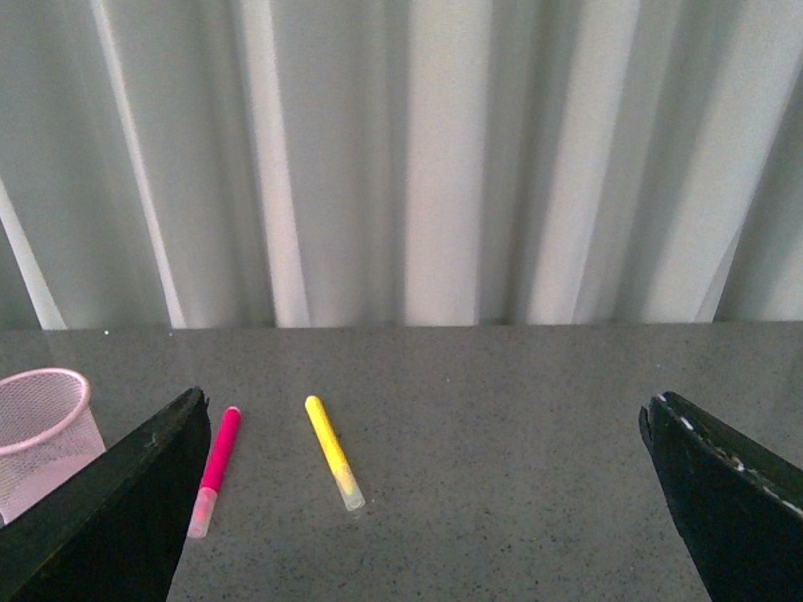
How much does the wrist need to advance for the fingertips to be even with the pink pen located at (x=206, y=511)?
About 19.4 centimeters.
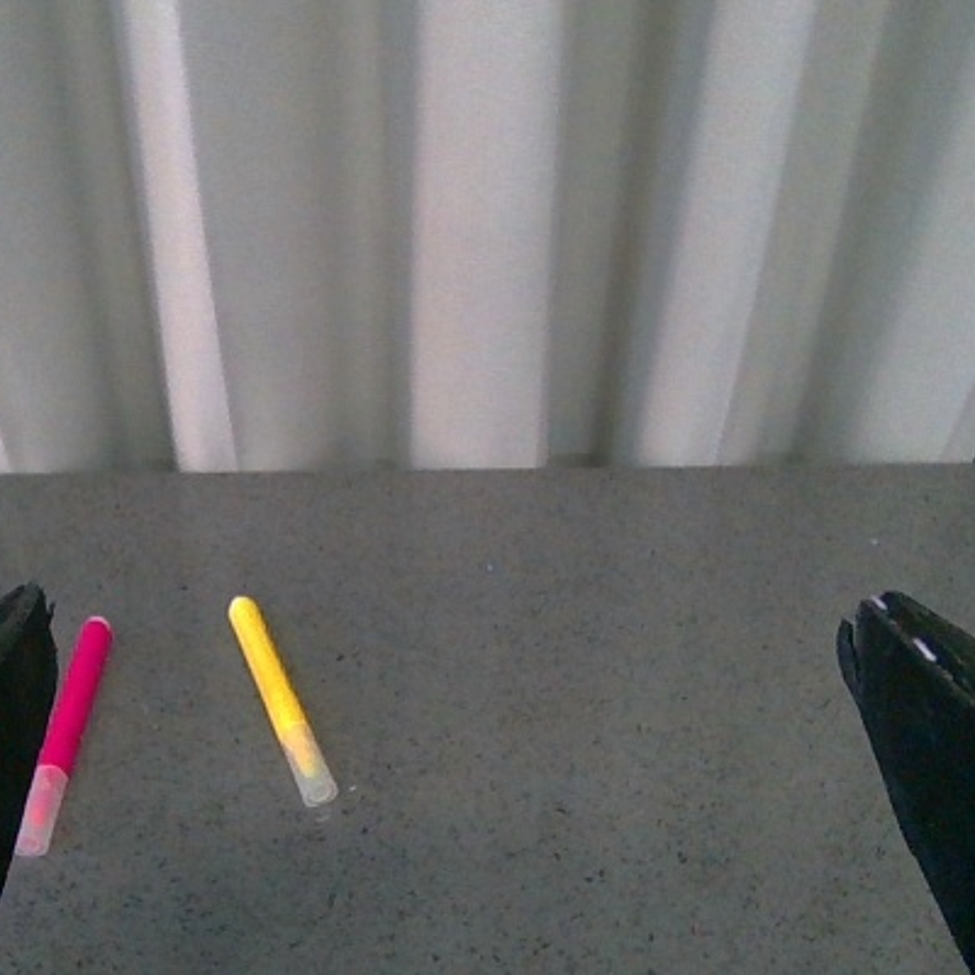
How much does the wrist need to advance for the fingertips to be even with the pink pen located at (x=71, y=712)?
About 24.3 centimeters.
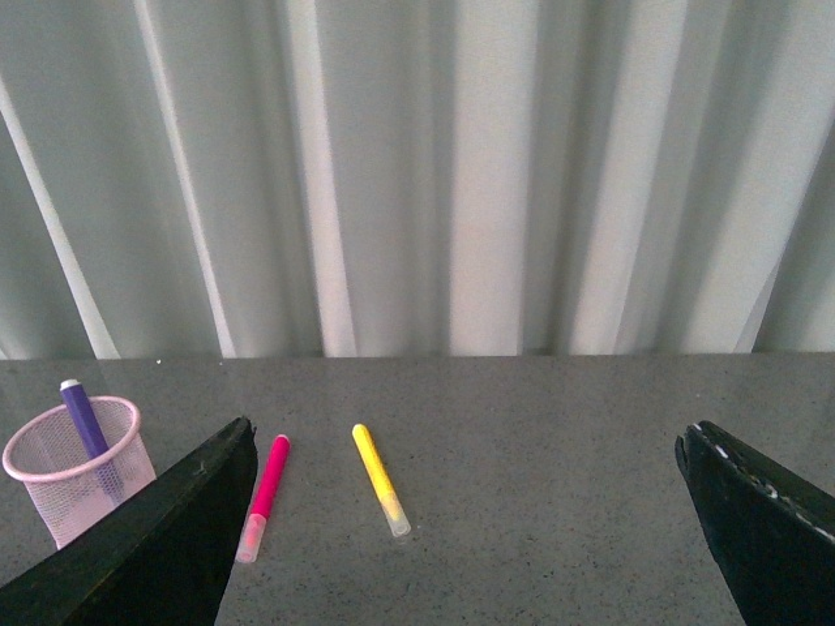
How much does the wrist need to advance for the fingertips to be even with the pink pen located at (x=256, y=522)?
About 20.6 centimeters.
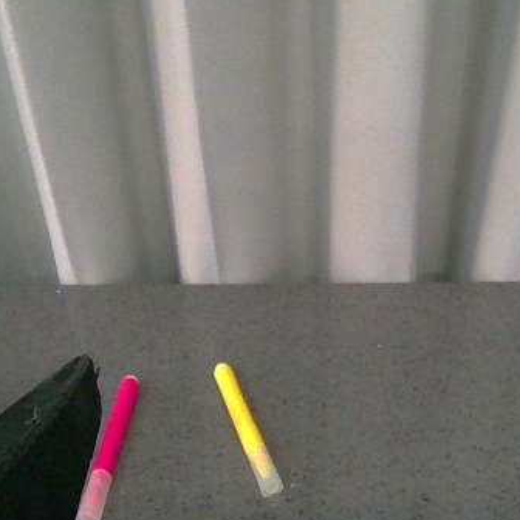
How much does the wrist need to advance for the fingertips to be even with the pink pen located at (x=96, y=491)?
About 19.8 centimeters.
